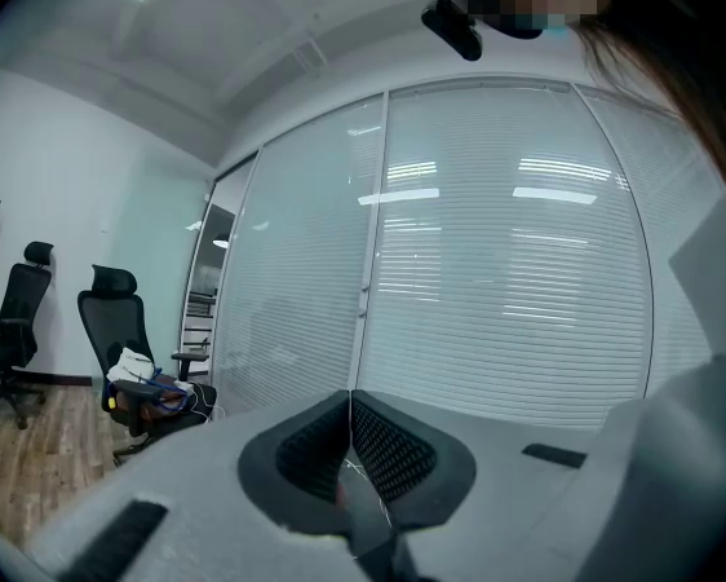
Q: The surface at <388, 167> or the surface at <253, 207>: which one is farther away from the camera?
A: the surface at <253, 207>
Q: For this image, determine the depth of the surface at <429, 237>. Give it in cm. Round it.
A: 66 centimeters
Q: How much distance separates the camera from the surface at <490, 276>, in cm? Round it.
A: 57 centimeters
Q: Estimate the distance between the camera and the surface at <366, 353>. Give it in cm. Round it.
A: 68 centimeters
